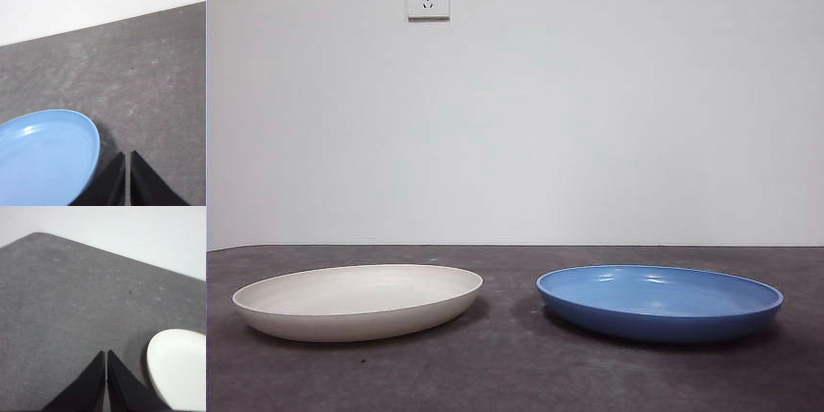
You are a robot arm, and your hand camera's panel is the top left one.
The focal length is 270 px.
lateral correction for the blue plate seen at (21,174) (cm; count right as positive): -12.2
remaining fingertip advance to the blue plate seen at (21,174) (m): 0.153
